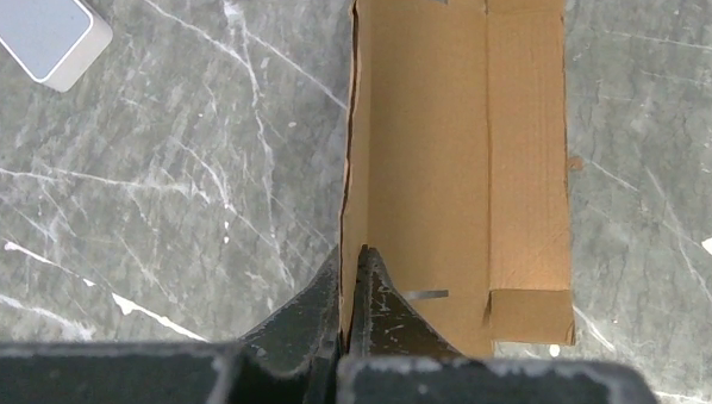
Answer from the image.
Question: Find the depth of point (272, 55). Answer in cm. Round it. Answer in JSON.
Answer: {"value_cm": 38}

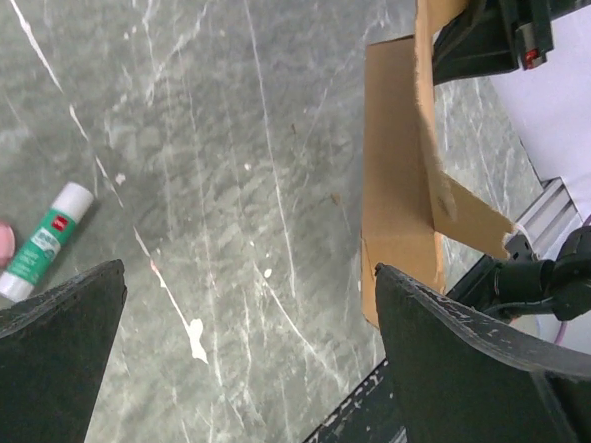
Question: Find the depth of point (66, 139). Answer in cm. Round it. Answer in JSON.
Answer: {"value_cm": 30}

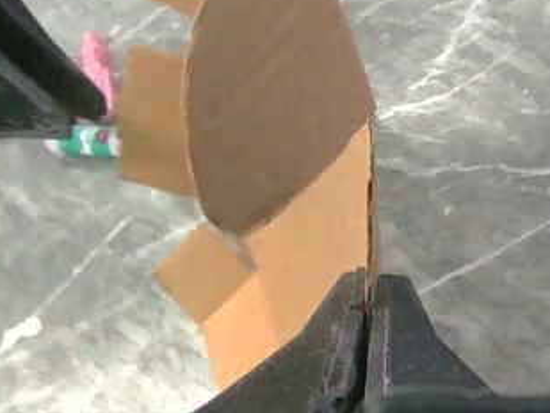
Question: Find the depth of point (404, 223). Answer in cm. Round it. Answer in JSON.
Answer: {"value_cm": 39}

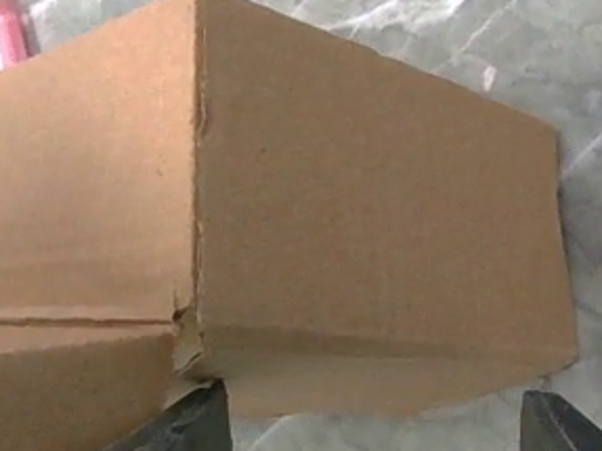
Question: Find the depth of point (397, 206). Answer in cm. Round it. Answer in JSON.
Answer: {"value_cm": 16}

